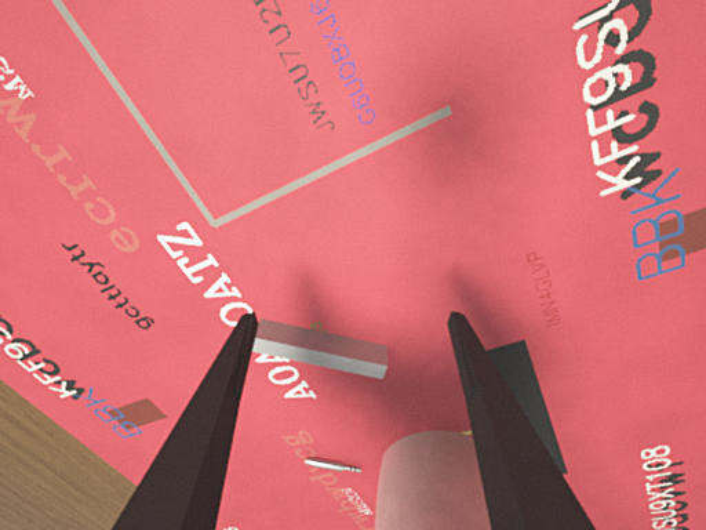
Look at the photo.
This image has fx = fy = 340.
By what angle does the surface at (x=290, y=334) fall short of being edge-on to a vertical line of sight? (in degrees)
0
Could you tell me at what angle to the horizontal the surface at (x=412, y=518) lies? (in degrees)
88
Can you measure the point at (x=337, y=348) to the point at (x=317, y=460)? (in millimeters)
118
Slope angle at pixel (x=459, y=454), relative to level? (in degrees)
83
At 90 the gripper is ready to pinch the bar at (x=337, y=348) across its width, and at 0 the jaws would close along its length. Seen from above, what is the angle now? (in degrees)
13
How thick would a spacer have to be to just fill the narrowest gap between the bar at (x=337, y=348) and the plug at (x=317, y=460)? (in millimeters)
107
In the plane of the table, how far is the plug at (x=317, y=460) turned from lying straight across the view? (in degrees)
11
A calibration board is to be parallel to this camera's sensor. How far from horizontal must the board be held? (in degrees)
29
